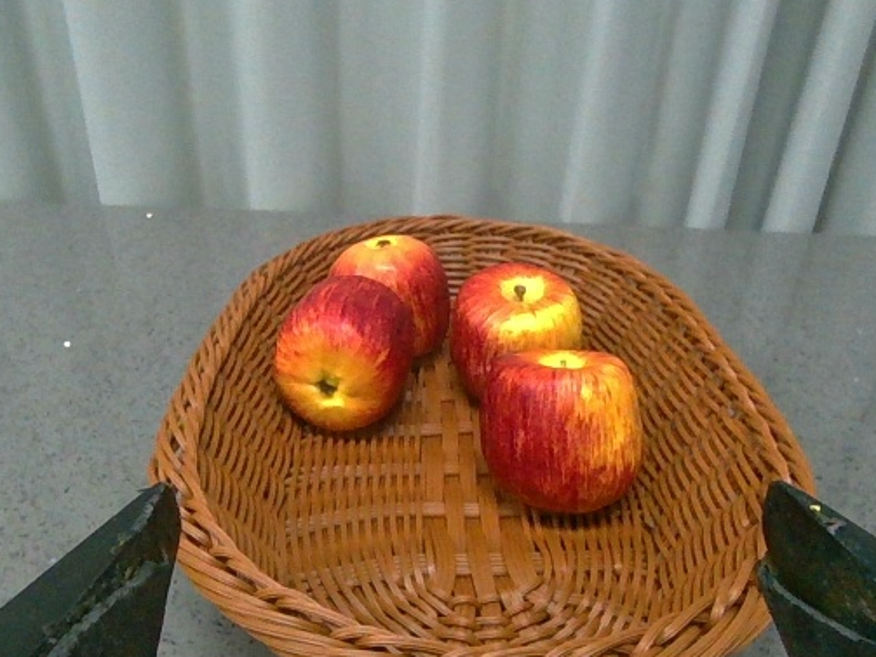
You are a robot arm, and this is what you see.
The distance separating the apple at (561, 434) from the fingertips is 170 millimeters.
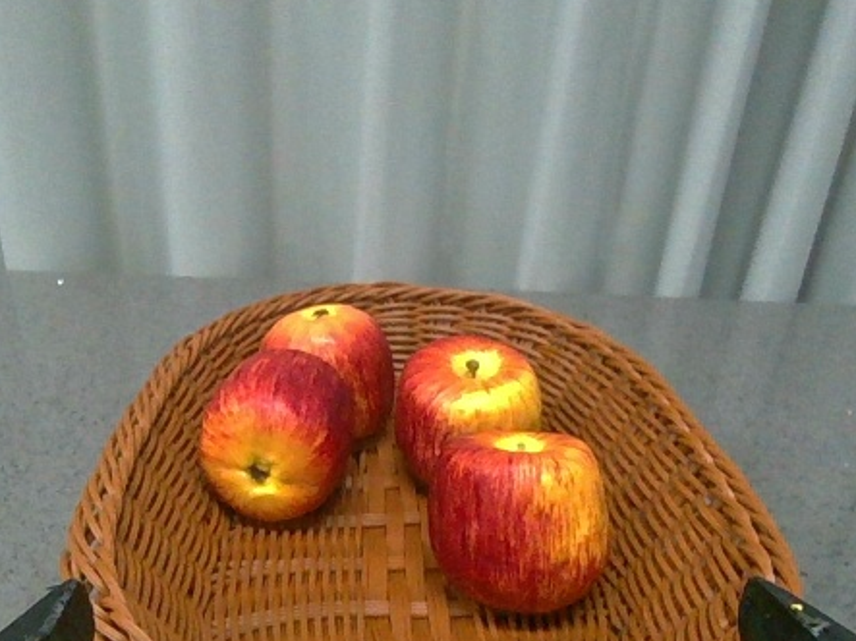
The distance separating the apple at (516, 497) from the fingertips is 170 millimeters.
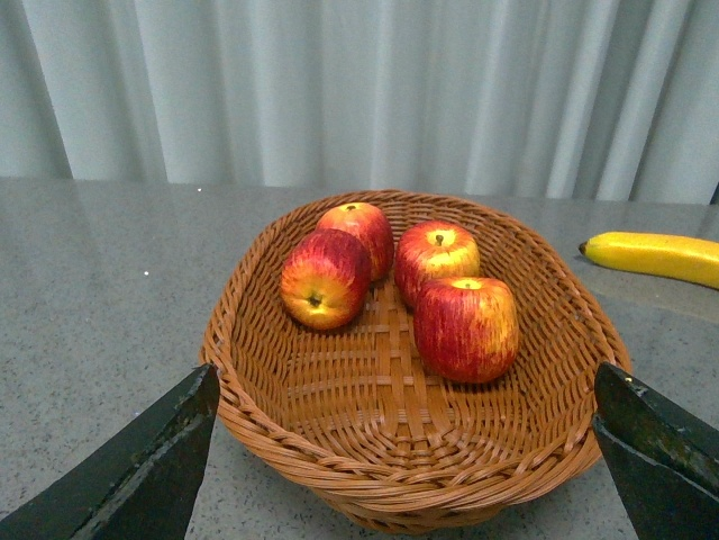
The distance separating the banana from the fingertips is 448 millimeters.
